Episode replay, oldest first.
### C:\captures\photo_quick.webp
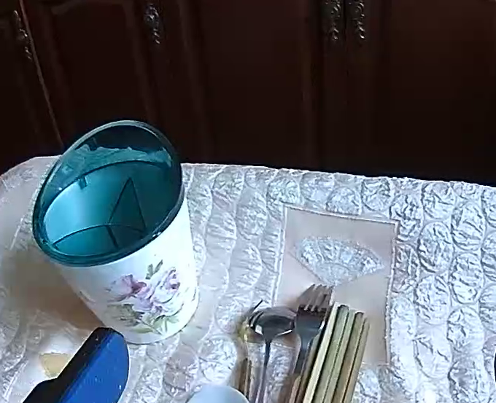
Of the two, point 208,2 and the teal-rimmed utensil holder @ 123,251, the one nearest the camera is the teal-rimmed utensil holder @ 123,251.
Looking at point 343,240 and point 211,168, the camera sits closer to point 343,240.
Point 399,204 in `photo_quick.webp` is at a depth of 38 cm.
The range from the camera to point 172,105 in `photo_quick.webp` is 106 cm.
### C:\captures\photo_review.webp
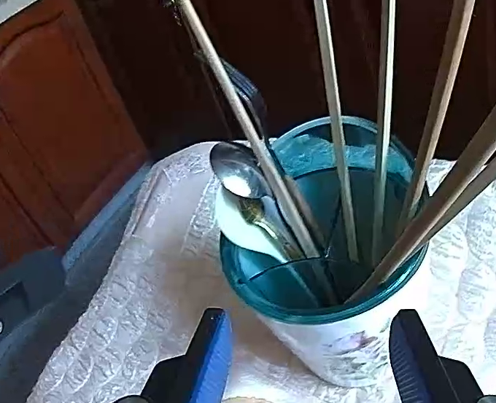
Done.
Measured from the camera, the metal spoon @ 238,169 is 26 cm away.
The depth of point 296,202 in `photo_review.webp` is 28 cm.
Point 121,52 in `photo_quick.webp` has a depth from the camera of 101 cm.
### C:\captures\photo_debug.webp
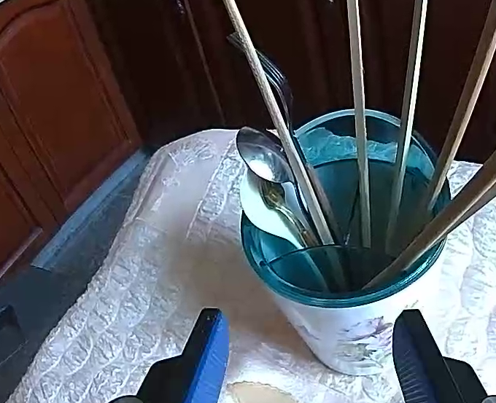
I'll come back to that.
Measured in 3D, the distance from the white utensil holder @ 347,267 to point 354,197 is 5 cm.
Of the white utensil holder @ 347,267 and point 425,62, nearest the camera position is the white utensil holder @ 347,267.
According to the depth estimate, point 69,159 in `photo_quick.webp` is 34 cm from the camera.
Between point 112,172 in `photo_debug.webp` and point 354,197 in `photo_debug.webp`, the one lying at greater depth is point 112,172 in `photo_debug.webp`.
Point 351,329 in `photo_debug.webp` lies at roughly 23 cm from the camera.
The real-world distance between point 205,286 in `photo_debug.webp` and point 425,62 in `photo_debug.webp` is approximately 71 cm.
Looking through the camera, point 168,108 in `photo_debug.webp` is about 136 cm away.
